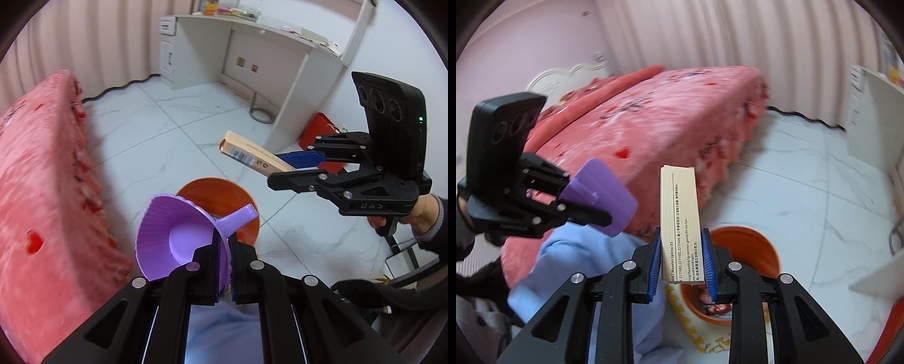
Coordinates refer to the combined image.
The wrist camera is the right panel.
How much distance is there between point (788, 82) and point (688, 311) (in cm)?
182.2

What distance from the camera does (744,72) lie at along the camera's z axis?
848 millimetres

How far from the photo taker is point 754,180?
2.997ft

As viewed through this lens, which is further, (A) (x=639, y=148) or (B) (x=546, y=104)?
(B) (x=546, y=104)

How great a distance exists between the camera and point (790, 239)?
2.085 feet

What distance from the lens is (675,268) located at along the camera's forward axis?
10.2 cm

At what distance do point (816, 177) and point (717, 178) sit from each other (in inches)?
25.63

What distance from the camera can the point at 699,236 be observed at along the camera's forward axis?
11.7cm

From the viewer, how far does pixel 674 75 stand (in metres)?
1.13

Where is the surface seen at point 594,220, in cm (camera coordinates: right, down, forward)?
(-8.1, 2.8, 14.9)

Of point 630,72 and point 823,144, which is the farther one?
point 630,72

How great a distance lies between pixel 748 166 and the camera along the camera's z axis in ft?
3.29

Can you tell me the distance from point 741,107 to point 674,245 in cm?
89.4

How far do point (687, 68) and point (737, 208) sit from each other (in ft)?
5.49

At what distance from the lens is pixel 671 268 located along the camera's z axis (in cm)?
10.2

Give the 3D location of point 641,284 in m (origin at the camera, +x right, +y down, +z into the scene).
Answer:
(-0.018, 0.044, 0.072)

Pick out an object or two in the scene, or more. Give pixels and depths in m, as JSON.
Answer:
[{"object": "bin", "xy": [750, 243], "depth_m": 0.394}, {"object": "slim cream lipliner box", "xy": [680, 220], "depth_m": 0.121}]

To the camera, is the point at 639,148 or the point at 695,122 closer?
the point at 639,148
